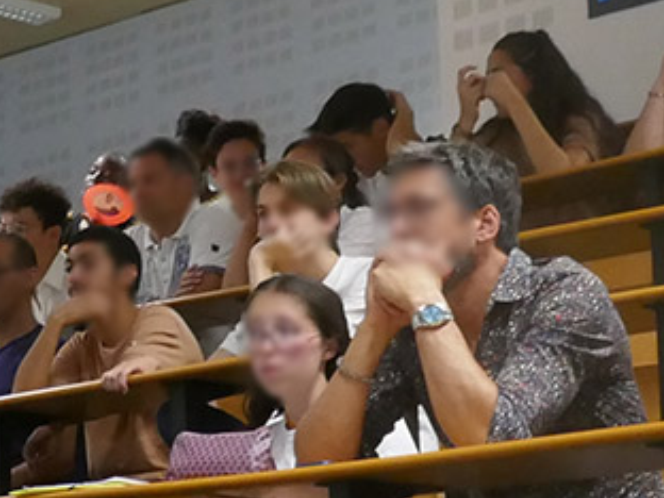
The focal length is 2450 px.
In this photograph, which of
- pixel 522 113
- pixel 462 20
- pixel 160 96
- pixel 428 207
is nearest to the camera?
pixel 428 207

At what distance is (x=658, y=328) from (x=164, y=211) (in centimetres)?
197

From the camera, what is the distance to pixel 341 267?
10.8 feet

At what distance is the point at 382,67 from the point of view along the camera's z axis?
305 inches

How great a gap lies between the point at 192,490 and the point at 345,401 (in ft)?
0.57

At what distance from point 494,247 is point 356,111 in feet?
7.37

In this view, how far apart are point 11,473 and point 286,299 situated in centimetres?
109

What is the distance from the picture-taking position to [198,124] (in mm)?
5454

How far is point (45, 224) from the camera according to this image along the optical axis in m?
5.01

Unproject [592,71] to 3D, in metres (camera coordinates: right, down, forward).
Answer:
(0.56, -0.38, 5.30)

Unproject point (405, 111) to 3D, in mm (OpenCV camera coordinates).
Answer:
(142, -266, 4774)

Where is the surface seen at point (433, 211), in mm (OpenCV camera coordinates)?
(96, -36, 2350)

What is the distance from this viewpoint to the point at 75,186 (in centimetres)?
860

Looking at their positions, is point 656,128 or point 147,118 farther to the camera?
point 147,118

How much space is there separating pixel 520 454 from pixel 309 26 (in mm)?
5990

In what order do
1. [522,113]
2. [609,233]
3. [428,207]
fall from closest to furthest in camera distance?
[428,207]
[609,233]
[522,113]

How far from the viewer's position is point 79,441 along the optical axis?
359 centimetres

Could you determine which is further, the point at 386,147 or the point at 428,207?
the point at 386,147

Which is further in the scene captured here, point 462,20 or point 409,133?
point 462,20

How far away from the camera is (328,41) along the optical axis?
793 centimetres

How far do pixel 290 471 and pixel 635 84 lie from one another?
303 centimetres

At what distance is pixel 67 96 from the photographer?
8.80 metres

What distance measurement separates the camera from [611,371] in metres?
2.31
